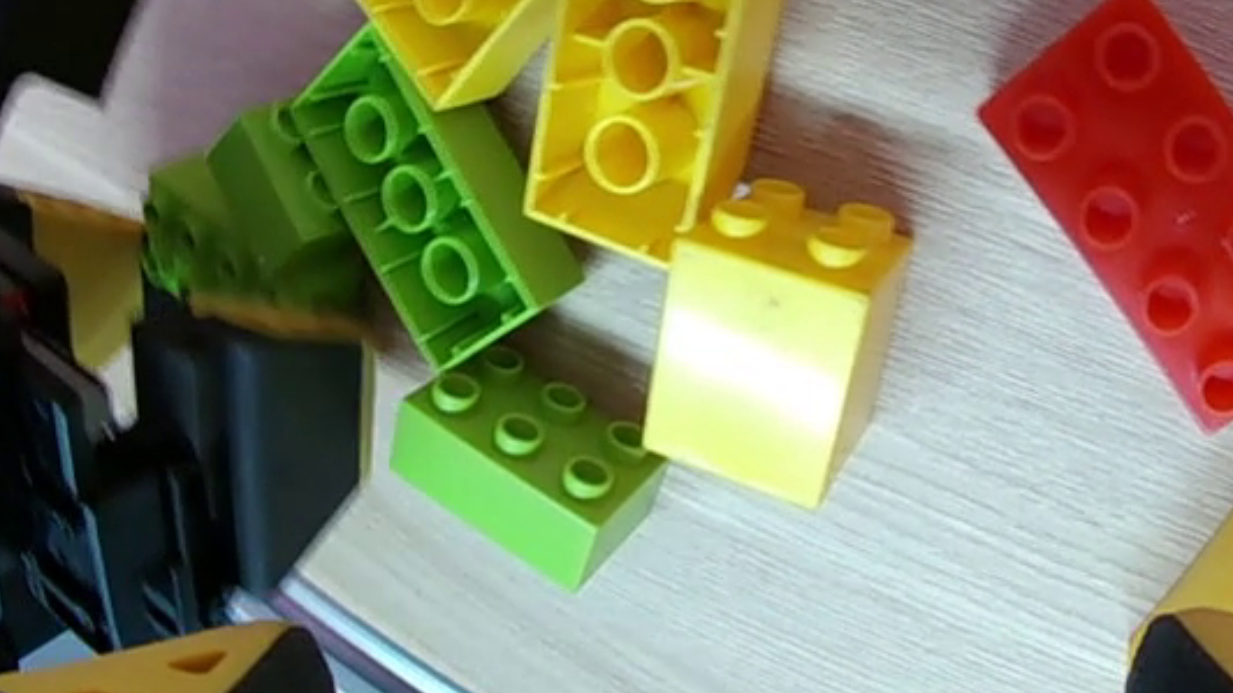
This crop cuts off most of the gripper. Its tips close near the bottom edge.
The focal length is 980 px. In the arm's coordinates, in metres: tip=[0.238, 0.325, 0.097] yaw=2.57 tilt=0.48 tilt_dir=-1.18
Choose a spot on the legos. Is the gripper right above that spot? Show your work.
Legos: pixel (659, 56)
Going straight down, the gripper lands at: (932, 381)
Offset right in the image ≈ -0.044 m
Offset up in the image ≈ 0.057 m
Image right, in the arm's axes = (cos(yaw), sin(yaw)) = (cos(2.57), sin(2.57)) = (-0.841, 0.541)
Image up, in the arm's axes = (-sin(yaw), cos(yaw)) = (-0.541, -0.841)
Move = offset right × image right + offset up × image up = -0.044 × (-0.841, 0.541) + 0.057 × (-0.541, -0.841) = (0.006, -0.072) m
Target = tip + move = (0.238, 0.325) + (0.006, -0.072) = (0.244, 0.253) m
Distance to move = √(0.006² + (-0.072)²) = 0.072 m
Lined up (within 0.02 m)? 0.072 ≥ 0.02, so no
